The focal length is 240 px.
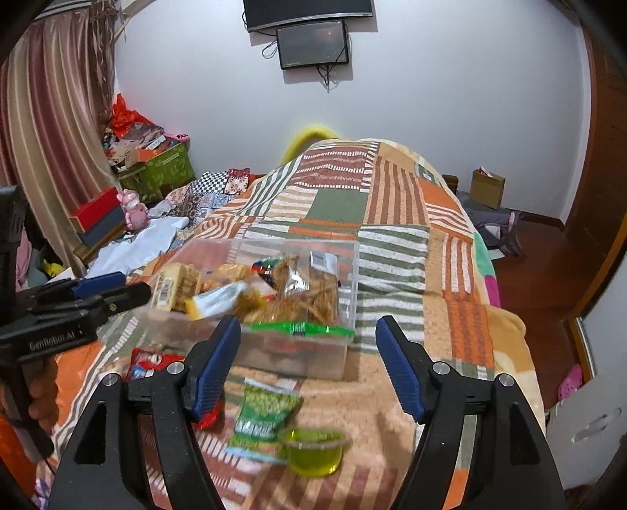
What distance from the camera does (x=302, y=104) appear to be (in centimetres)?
128.1

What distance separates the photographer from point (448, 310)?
272 millimetres

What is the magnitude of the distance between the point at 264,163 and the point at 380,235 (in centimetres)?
144.5

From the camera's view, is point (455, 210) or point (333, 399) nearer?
point (333, 399)

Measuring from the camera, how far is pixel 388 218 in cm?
43.2

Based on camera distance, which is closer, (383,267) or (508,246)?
(383,267)

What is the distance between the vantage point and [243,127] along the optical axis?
56.86 inches

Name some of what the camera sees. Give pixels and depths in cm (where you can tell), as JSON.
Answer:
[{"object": "floor", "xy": [549, 275]}, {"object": "green jelly cup", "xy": [314, 451], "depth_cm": 14.3}, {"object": "clear plastic bin", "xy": [345, 275]}, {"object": "green strip", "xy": [301, 329], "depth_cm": 18.6}, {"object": "green pea packet", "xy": [263, 416], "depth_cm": 18.2}]

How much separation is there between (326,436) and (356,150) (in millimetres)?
630

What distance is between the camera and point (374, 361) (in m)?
0.232

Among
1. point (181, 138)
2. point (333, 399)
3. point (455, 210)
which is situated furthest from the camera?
point (181, 138)

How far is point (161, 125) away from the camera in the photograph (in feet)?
4.873

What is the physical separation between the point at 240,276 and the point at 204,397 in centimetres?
26.9

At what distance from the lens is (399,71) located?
1001mm

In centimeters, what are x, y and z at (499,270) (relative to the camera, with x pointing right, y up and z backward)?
(105.5, -5.4, -102.3)

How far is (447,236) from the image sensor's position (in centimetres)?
38.3

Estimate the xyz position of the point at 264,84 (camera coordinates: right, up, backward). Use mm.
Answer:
(-269, 1107, -1219)

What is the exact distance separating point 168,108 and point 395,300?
2034 mm
